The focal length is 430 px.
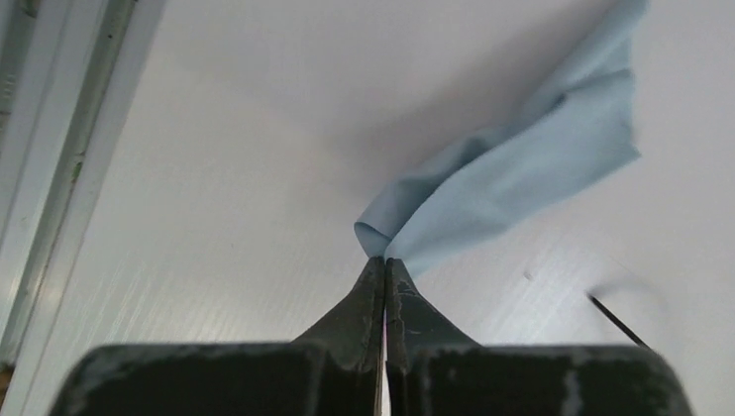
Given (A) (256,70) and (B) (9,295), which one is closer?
(A) (256,70)

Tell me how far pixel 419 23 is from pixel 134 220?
128 mm

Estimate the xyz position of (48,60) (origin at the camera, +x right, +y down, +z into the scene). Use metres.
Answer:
(-0.125, -0.058, 0.174)

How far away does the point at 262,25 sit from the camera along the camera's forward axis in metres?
0.146

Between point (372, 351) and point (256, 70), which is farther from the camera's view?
point (256, 70)

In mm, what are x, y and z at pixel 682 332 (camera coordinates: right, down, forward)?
(179, 70, 229)

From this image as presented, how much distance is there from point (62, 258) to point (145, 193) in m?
0.050

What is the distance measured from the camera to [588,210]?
19.1 cm

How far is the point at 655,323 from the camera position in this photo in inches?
8.78

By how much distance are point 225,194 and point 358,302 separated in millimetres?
87

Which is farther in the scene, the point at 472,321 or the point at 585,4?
the point at 472,321

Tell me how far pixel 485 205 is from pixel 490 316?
2.51 inches

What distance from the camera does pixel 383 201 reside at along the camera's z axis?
167mm

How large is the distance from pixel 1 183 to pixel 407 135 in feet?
0.580

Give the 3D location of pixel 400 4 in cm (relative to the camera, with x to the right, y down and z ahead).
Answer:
(1.2, -7.1, 14.9)

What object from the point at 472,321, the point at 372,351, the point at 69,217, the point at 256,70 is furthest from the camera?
the point at 472,321

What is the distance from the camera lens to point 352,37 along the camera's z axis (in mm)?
151

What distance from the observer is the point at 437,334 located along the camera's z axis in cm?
8.0

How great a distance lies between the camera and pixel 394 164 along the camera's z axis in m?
0.169

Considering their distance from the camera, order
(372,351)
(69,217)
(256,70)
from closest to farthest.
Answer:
(372,351) → (256,70) → (69,217)

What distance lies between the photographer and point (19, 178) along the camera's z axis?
172 mm

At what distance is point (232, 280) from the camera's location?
179 mm

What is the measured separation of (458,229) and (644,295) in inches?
4.80
